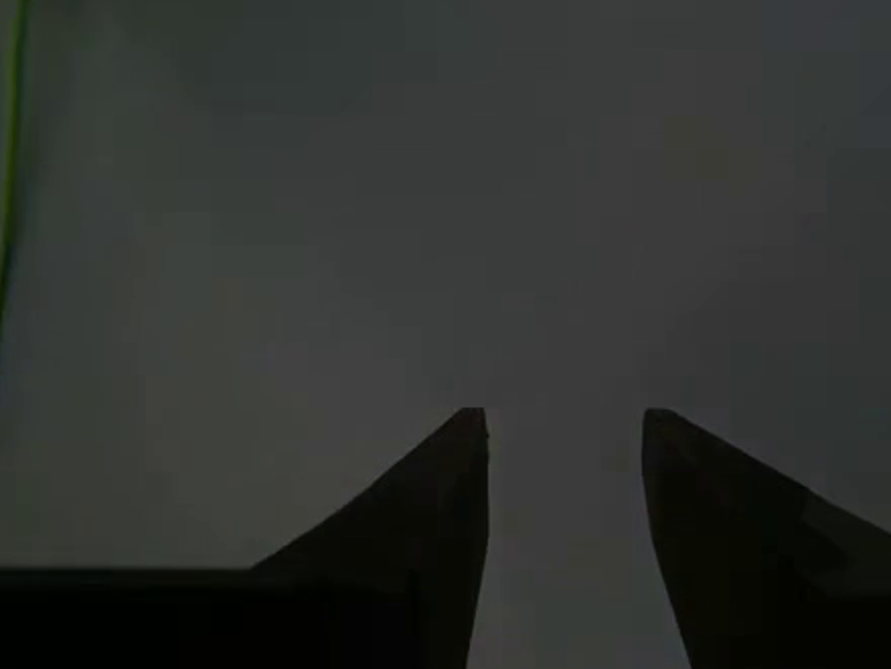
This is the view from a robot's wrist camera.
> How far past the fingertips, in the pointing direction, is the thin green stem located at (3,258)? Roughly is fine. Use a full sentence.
Depth-wise, along the approach, the thin green stem located at (3,258) lies in front of the fingers by 14 centimeters.
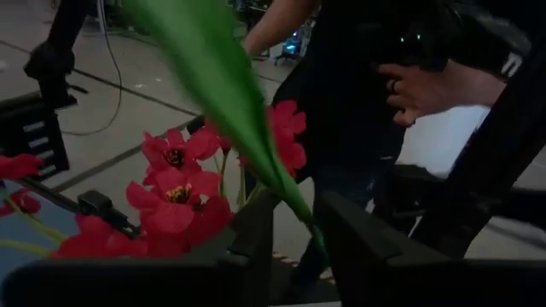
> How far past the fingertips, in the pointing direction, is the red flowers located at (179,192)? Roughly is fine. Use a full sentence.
Depth-wise, along the approach, the red flowers located at (179,192) lies in front of the fingers by 1 centimeter.
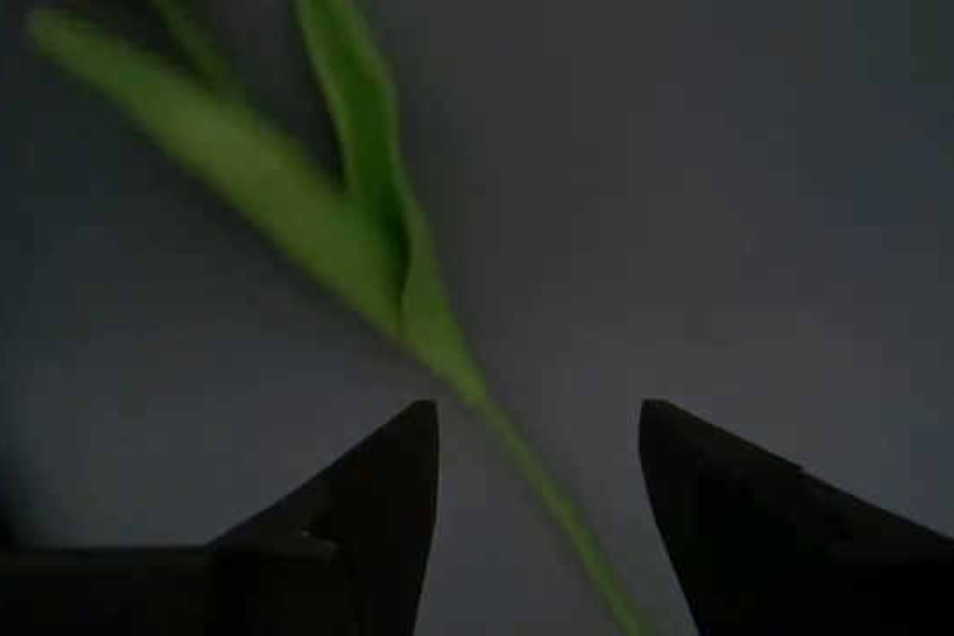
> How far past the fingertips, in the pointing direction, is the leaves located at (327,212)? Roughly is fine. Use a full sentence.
Depth-wise, along the approach, the leaves located at (327,212) lies in front of the fingers by 4 centimeters.
